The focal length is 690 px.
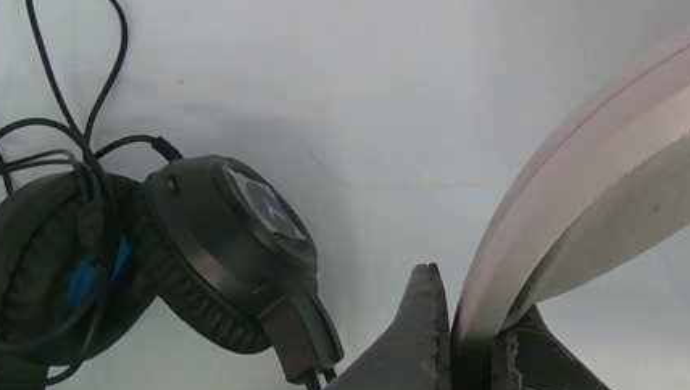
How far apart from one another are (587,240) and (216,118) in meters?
0.369

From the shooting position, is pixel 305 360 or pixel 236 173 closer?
pixel 305 360

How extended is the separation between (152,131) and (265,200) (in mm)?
130

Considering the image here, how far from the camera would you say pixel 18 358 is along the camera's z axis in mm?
363

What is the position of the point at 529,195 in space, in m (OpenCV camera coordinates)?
(0.027, 0.000, 0.099)

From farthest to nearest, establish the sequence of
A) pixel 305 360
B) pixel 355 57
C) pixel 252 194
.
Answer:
pixel 355 57
pixel 252 194
pixel 305 360

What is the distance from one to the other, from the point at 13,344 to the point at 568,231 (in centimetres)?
30.7

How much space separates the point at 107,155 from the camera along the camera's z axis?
46.5cm

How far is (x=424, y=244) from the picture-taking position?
0.403 metres

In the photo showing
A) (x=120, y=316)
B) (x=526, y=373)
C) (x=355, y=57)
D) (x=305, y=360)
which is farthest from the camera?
(x=355, y=57)

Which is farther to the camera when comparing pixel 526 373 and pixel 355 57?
pixel 355 57

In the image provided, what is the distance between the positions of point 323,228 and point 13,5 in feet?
0.889

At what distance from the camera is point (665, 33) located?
1.342 ft

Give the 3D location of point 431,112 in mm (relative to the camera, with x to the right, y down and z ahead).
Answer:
(54, -51, 427)

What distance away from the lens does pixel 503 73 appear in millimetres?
424

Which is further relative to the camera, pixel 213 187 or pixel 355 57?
pixel 355 57

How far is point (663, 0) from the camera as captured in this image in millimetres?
416

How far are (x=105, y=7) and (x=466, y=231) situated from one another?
288 millimetres

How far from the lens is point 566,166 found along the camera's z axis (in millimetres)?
95

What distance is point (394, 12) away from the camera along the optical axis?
1.490 feet

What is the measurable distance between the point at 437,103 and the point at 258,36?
0.419 feet

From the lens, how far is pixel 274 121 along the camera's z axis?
0.448m

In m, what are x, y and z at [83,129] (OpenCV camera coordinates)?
(-0.161, -0.041, 0.476)
